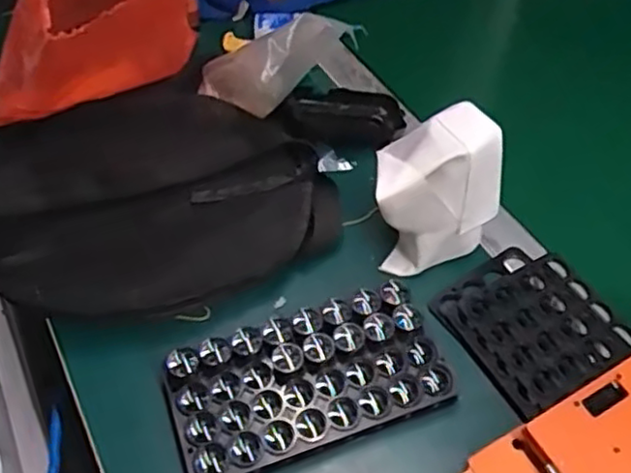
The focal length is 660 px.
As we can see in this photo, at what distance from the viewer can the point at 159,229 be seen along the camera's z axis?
21.43 inches

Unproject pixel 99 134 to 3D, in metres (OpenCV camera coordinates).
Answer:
(-0.199, -0.093, 0.606)

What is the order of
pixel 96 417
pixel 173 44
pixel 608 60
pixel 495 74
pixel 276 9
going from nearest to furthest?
1. pixel 96 417
2. pixel 173 44
3. pixel 276 9
4. pixel 608 60
5. pixel 495 74

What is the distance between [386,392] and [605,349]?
6.69 inches

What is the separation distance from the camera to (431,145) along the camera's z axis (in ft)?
1.607

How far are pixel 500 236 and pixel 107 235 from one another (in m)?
0.334

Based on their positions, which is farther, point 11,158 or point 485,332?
point 11,158

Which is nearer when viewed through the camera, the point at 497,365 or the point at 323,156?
the point at 497,365

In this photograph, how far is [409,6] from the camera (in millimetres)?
840

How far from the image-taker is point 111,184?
56.0cm

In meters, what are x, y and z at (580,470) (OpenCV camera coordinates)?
(0.159, 0.141, 0.401)

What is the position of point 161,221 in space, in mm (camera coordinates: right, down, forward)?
(-128, -12, 547)

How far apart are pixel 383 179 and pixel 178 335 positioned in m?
0.199

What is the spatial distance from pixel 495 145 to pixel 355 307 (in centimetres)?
15.7

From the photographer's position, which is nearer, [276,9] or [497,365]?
[497,365]

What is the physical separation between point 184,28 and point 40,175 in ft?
0.592

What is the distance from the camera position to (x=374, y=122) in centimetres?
66.3

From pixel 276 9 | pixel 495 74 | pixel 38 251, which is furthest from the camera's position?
pixel 495 74

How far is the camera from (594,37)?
37.76 inches

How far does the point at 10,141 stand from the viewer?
0.641 meters

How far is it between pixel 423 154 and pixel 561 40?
0.630 meters

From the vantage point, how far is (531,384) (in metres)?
0.484

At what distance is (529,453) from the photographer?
16.85 inches
